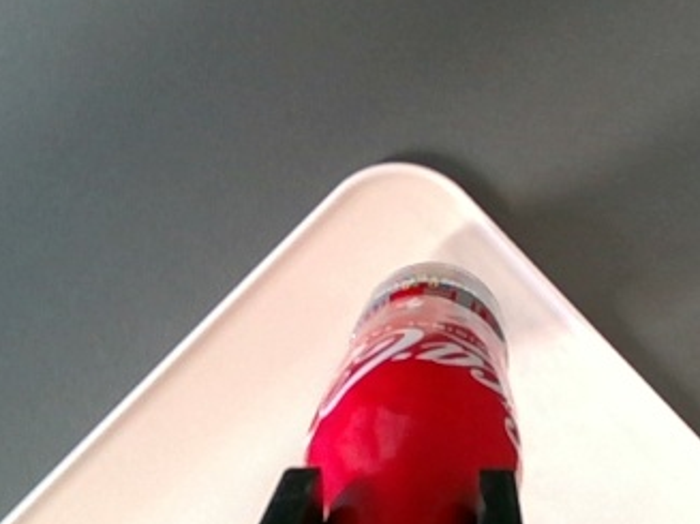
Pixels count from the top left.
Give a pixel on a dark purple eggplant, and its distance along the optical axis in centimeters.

I can't tell, because I don't see any dark purple eggplant.

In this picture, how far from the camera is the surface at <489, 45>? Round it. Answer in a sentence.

The surface at <489, 45> lies at roughly 30 centimetres from the camera.

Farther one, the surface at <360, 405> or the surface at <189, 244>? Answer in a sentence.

Between the surface at <360, 405> and the surface at <189, 244>, the greater distance from the camera belongs to the surface at <189, 244>.

